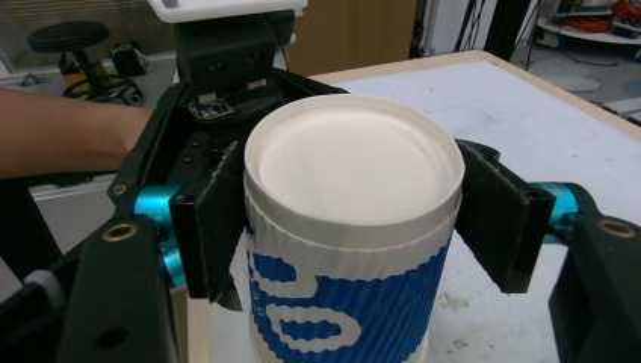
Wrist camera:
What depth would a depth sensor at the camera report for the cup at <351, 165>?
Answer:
Looks like 8.4 cm.
